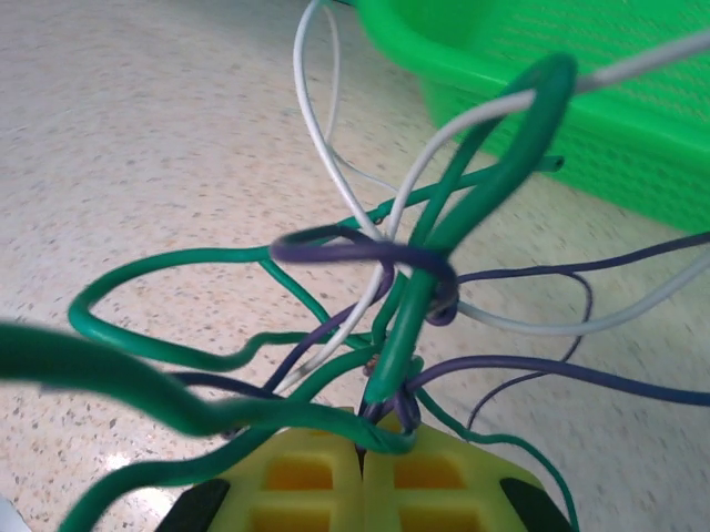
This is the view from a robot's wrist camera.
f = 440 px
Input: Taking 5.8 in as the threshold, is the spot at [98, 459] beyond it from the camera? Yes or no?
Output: yes
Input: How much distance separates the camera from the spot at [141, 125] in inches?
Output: 12.4
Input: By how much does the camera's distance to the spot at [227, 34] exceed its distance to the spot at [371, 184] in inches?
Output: 2.6
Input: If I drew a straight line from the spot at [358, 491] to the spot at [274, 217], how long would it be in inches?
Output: 8.9
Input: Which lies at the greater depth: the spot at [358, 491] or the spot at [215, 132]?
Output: spot at [215, 132]
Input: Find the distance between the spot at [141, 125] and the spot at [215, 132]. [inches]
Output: 2.4
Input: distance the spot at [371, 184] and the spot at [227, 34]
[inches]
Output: 7.2
